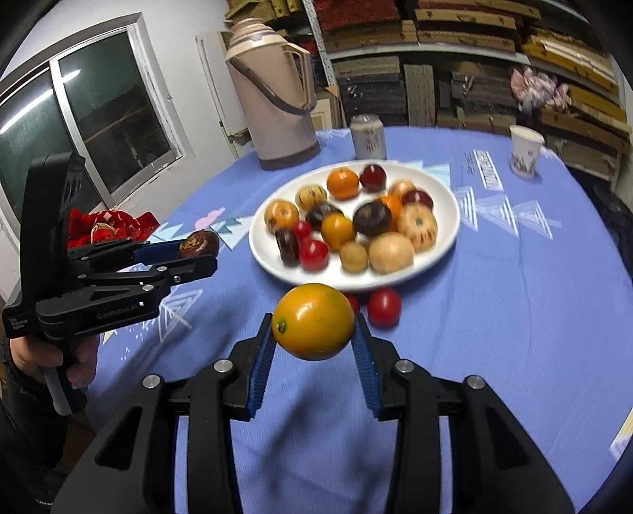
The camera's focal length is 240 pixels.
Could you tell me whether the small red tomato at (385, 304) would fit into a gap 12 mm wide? no
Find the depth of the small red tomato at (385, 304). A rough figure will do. 189 mm
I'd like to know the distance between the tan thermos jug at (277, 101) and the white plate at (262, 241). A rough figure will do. 319 mm
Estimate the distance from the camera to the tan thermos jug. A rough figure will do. 409 mm
